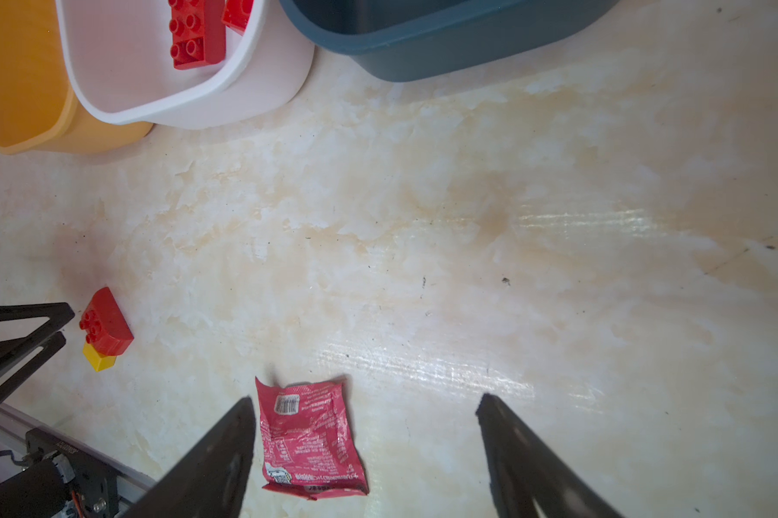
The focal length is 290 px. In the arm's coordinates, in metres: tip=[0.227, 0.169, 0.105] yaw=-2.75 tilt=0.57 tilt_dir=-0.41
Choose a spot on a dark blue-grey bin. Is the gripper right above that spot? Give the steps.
Dark blue-grey bin: at (410, 40)
Where the gripper would land: (426, 324)
Error right in the image: about 0.008 m (measured parallel to the ground, though from here the point appears left of the landing spot)
Error up in the image: about 0.121 m
Image right, in the arm's axes = (cos(yaw), sin(yaw)) = (cos(-2.75), sin(-2.75)) = (-0.924, -0.382)
Image up, in the arm's axes = (-sin(yaw), cos(yaw)) = (0.382, -0.924)
Move = error right * image right + error up * image up = 0.008 * (-0.924, -0.382) + 0.121 * (0.382, -0.924) = (0.039, -0.115) m
Goal = tip + move = (0.227, 0.169) + (0.039, -0.115) = (0.266, 0.054) m
Distance to move = sqrt(0.039^2 + (-0.115)^2) = 0.121 m
Lined up (within 0.02 m)? 0.121 >= 0.02, so no
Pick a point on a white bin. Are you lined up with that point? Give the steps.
White bin: at (128, 85)
Where the gripper would land: (426, 324)
Error right in the image: about -0.209 m
Error up in the image: about 0.154 m
Image right, in the arm's axes = (cos(yaw), sin(yaw)) = (cos(-2.75), sin(-2.75)) = (-0.924, -0.382)
Image up, in the arm's axes = (-sin(yaw), cos(yaw)) = (0.382, -0.924)
Move = error right * image right + error up * image up = -0.209 * (-0.924, -0.382) + 0.154 * (0.382, -0.924) = (0.252, -0.062) m
Goal = tip + move = (0.227, 0.169) + (0.252, -0.062) = (0.479, 0.107) m
Distance to move = sqrt(0.252^2 + (-0.062)^2) = 0.260 m
Lined up (within 0.02 m)? 0.260 >= 0.02, so no
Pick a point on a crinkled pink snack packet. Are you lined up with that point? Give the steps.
Crinkled pink snack packet: at (312, 468)
Where the gripper would land: (426, 324)
Error right in the image: about -0.077 m
Error up in the image: about -0.103 m
Image right, in the arm's axes = (cos(yaw), sin(yaw)) = (cos(-2.75), sin(-2.75)) = (-0.924, -0.382)
Image up, in the arm's axes = (-sin(yaw), cos(yaw)) = (0.382, -0.924)
Move = error right * image right + error up * image up = -0.077 * (-0.924, -0.382) + (-0.103) * (0.382, -0.924) = (0.032, 0.125) m
Goal = tip + move = (0.227, 0.169) + (0.032, 0.125) = (0.259, 0.294) m
Distance to move = sqrt(0.032^2 + 0.125^2) = 0.129 m
Lined up (within 0.02 m)? 0.129 >= 0.02, so no
